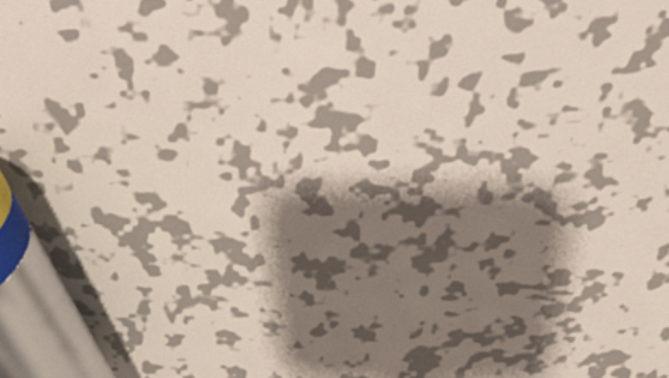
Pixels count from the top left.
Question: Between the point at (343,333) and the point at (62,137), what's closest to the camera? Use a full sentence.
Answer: In the comparison between the point at (343,333) and the point at (62,137), the closer to the camera is the point at (62,137).

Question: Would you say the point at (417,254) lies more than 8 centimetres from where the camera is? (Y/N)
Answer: Y

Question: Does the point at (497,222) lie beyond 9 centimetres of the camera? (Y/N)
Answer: Y

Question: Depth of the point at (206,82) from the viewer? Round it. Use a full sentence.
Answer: Along the camera's viewing axis, the point at (206,82) is 14 centimetres out.

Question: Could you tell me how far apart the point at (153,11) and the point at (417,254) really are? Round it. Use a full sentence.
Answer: The Euclidean distance from the point at (153,11) to the point at (417,254) measures 7 centimetres.

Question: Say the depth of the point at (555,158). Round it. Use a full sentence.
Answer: The distance from the camera to the point at (555,158) is 16 centimetres.

